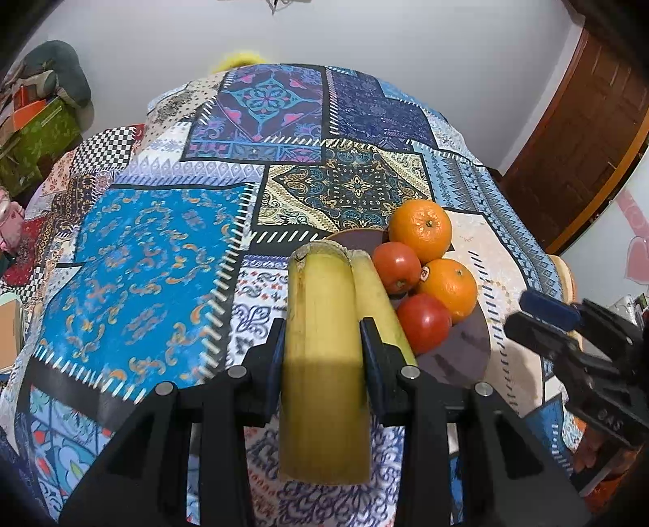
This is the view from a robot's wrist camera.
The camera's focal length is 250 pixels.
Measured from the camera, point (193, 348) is 0.151 metres away.
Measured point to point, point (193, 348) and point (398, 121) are 0.458 metres apart.
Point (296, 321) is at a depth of 0.107 metres.
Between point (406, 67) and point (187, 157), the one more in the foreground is point (187, 157).
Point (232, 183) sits 0.289 metres from the camera.
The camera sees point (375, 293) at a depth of 0.173 metres.
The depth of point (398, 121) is 0.391 metres.
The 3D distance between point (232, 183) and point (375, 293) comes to 0.226 metres.
